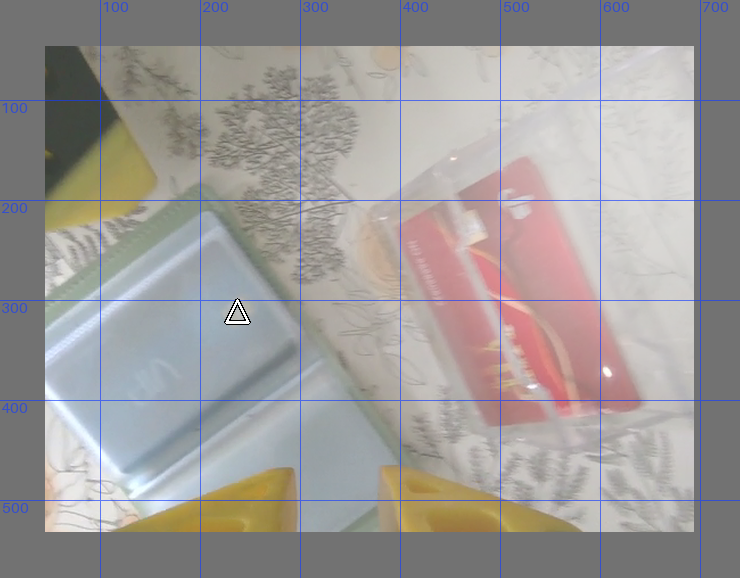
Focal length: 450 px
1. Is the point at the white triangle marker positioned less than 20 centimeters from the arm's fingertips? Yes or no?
yes
